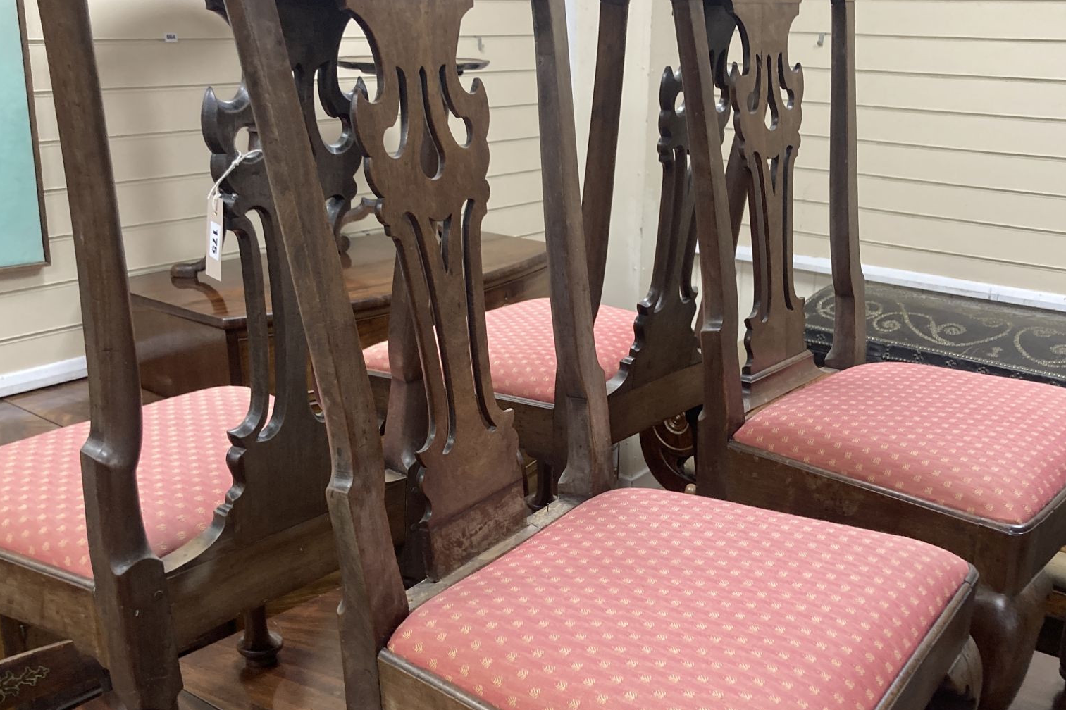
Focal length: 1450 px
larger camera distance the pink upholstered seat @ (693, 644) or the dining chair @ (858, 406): The dining chair
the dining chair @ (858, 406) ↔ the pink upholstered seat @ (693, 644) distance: 23.0 in
